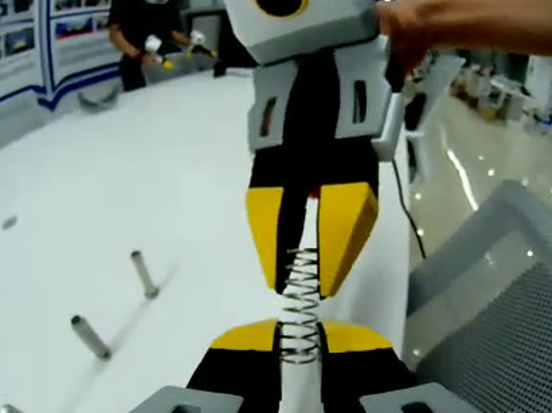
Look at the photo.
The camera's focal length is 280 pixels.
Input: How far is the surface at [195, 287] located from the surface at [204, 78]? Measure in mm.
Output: 1338 millimeters
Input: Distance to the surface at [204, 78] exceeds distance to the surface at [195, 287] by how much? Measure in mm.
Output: 1068 millimeters
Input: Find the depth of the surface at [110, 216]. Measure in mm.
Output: 376 millimeters
